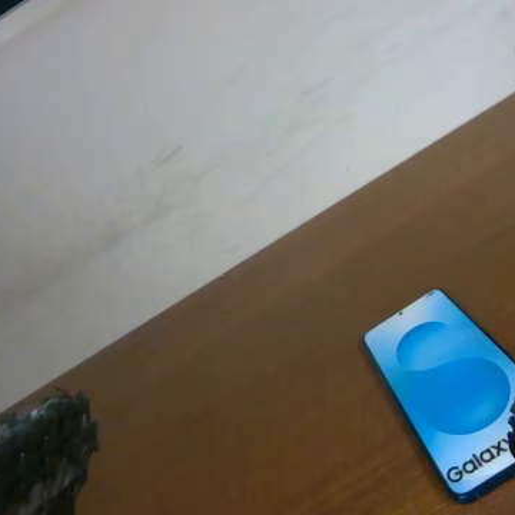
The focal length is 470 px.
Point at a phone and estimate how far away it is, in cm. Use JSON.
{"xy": [457, 379], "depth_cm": 29.5}
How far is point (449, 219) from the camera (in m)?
0.464
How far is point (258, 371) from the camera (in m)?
0.430
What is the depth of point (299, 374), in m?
0.395
